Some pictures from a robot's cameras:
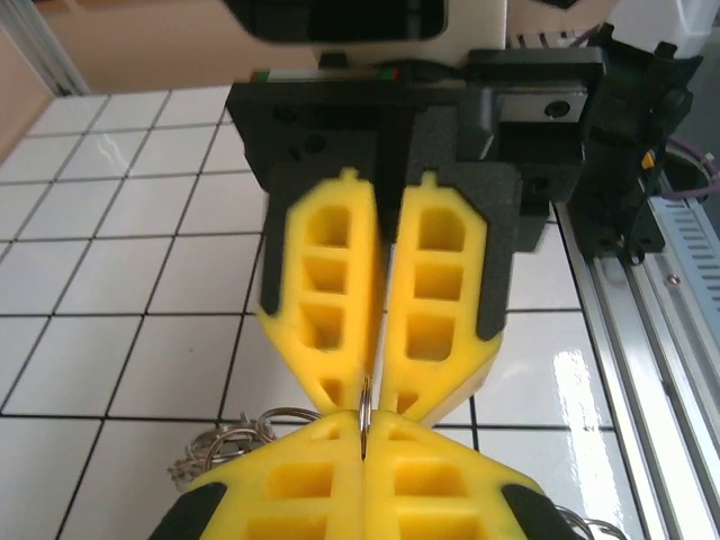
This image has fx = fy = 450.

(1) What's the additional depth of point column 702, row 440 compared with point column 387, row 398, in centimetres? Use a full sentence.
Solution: The camera's distance to point column 702, row 440 is greater than its distance to point column 387, row 398 by 21.0 cm.
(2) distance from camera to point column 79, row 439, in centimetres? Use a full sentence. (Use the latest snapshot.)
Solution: Relative to the camera, point column 79, row 439 sits at a depth of 35.8 cm.
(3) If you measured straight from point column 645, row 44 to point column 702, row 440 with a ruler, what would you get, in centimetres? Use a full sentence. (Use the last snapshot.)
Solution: As the crow flies, point column 645, row 44 to point column 702, row 440 is 28.7 cm.
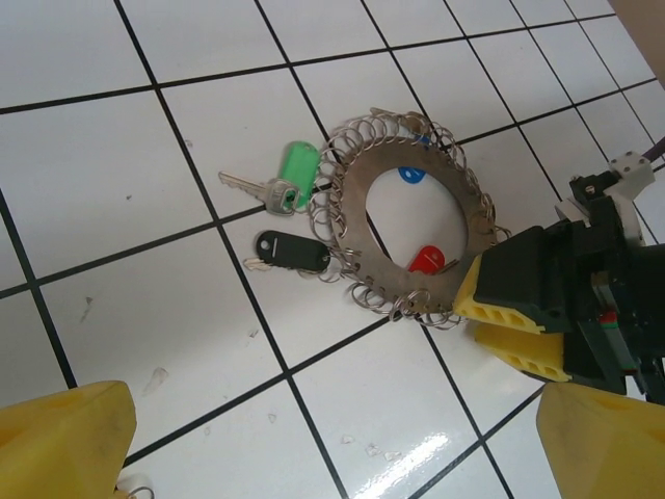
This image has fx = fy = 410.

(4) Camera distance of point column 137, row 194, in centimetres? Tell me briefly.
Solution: The depth of point column 137, row 194 is 23.9 cm.
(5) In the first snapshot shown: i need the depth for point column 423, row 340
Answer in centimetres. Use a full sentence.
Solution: Seen from the camera, point column 423, row 340 lies at a depth of 10.4 cm.
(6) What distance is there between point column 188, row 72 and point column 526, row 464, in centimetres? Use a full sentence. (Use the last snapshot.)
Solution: The estimated distance from point column 526, row 464 to point column 188, row 72 is 35.2 cm.
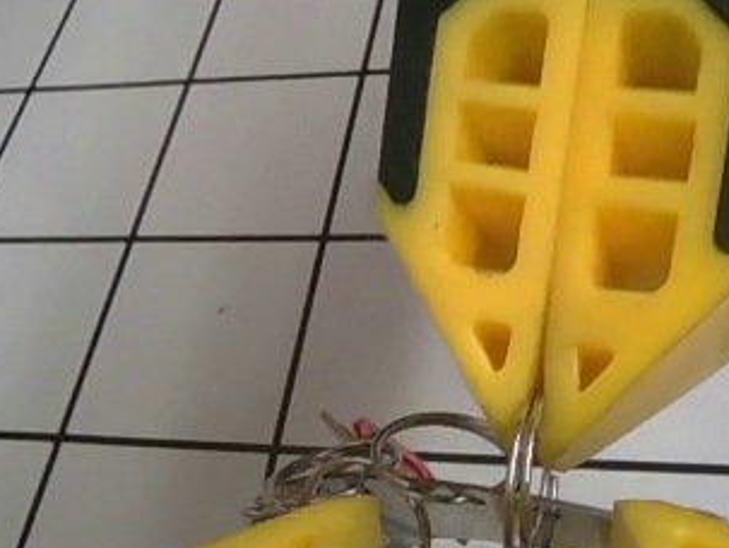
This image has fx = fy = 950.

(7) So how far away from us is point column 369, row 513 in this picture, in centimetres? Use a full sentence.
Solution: The distance between the lens and point column 369, row 513 is 9.0 cm.
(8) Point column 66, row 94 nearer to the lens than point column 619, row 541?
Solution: No.
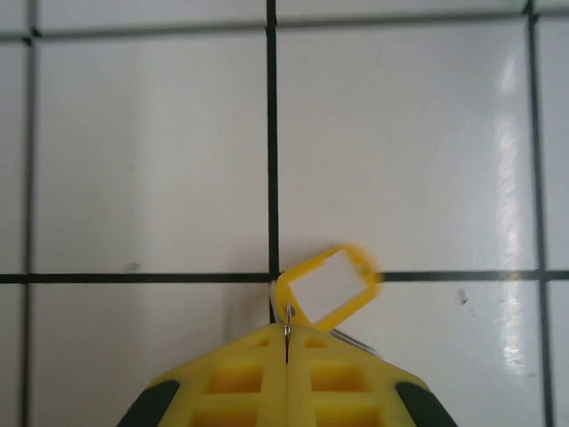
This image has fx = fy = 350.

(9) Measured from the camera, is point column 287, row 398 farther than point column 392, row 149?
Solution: No.
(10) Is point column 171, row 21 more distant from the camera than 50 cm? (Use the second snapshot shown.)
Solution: No.
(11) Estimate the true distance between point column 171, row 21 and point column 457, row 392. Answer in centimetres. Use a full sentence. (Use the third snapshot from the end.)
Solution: The actual distance between point column 171, row 21 and point column 457, row 392 is close to 32.2 cm.
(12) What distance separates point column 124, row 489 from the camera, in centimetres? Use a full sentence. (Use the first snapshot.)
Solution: The distance between the camera and point column 124, row 489 comes out to 33.1 cm.
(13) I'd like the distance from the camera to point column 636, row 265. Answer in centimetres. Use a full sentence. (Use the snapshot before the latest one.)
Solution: From the look of it, point column 636, row 265 is 12.2 cm from the camera.
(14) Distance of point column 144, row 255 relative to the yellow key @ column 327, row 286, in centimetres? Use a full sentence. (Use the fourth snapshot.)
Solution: The distance from the yellow key @ column 327, row 286 to point column 144, row 255 is 7.2 cm.
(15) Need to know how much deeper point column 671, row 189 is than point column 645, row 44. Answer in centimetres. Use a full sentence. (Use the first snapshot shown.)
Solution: From the camera, point column 671, row 189 is more distant than point column 645, row 44 by 11.7 cm.
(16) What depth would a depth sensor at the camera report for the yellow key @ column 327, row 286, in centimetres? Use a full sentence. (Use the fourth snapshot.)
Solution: The range from the camera to the yellow key @ column 327, row 286 is 13.3 cm.
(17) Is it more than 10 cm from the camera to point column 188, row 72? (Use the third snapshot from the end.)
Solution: Yes.
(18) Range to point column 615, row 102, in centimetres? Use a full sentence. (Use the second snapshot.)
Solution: Looking through the camera, point column 615, row 102 is about 46.6 cm away.
